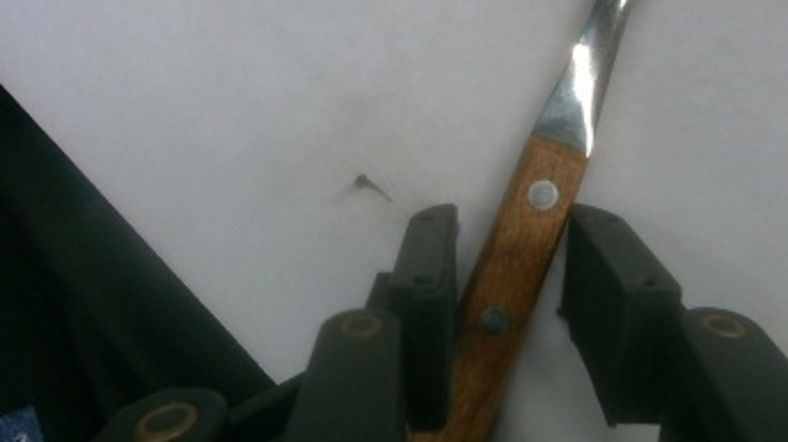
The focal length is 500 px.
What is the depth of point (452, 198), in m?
0.113
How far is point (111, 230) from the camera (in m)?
0.117
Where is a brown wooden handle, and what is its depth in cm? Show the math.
Location: (525, 232)
Edges: (464, 307), (524, 328)
Span in the image = √((524 - 464)² + (328 - 307)²) = 64 px
Actual span ≈ 1.3 cm
Distance = focal length · actual span / span in the image = 500 · 1.3 / 64 = 10.2 cm
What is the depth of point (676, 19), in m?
0.113
